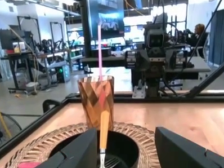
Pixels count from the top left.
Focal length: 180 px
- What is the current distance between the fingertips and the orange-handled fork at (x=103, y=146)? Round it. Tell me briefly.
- Roughly 26 centimetres.
